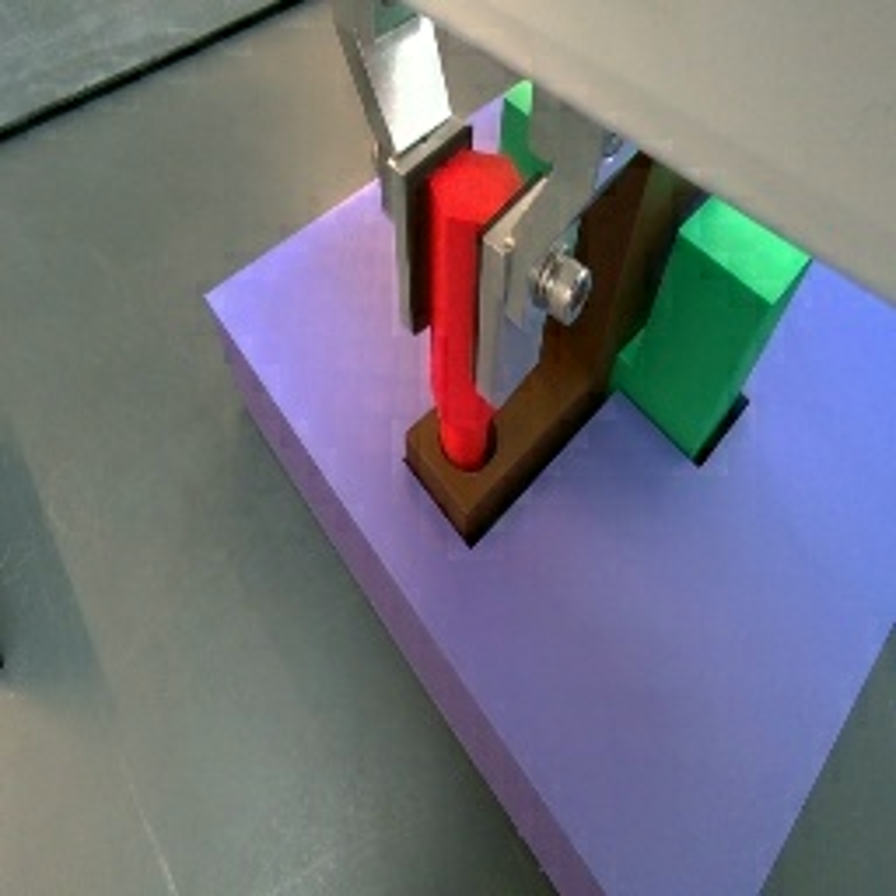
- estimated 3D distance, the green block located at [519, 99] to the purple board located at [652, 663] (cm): 14.2
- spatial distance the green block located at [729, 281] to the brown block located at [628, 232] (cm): 3.0
